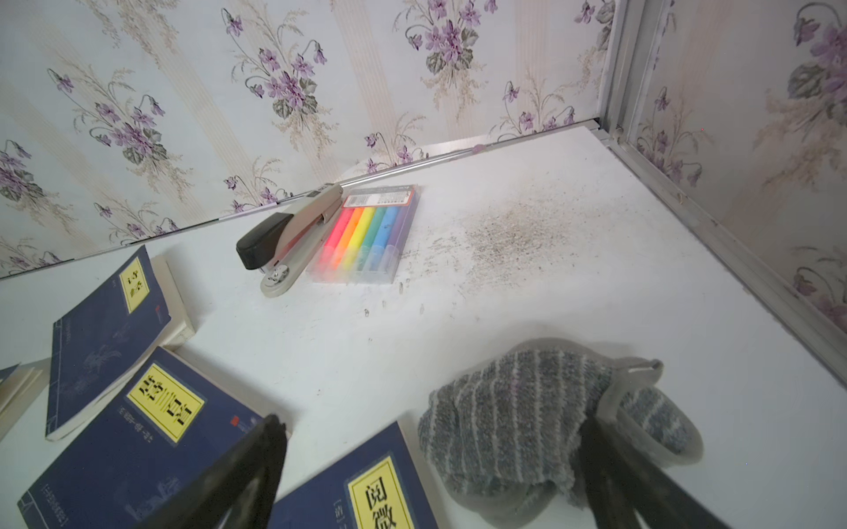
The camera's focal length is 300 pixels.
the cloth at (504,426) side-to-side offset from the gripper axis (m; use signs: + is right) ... 0.045
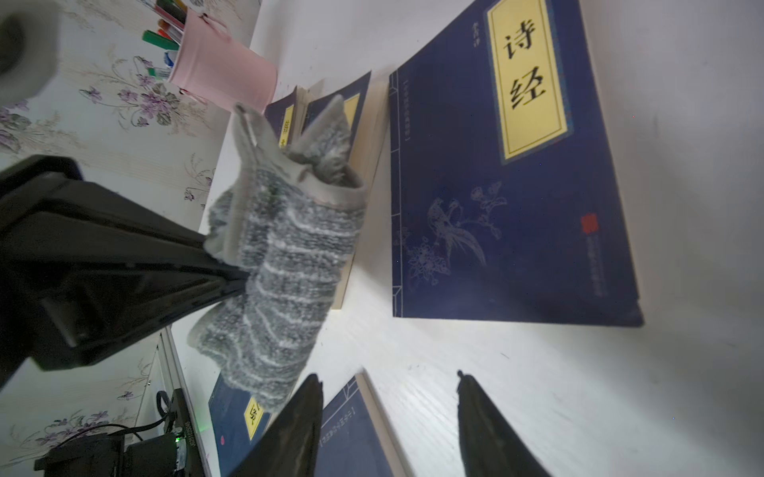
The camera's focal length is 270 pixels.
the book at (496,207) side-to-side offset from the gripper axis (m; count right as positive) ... 0.061
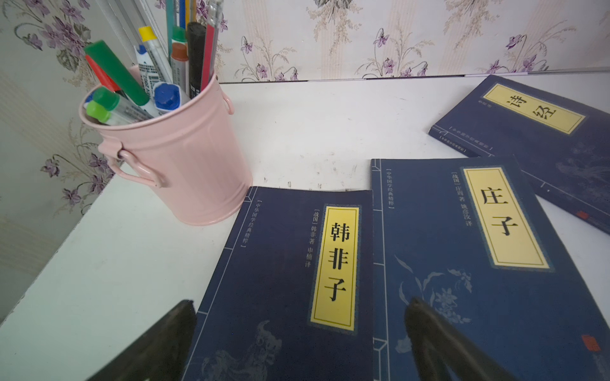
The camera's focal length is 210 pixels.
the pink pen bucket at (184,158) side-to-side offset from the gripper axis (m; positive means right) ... -0.089
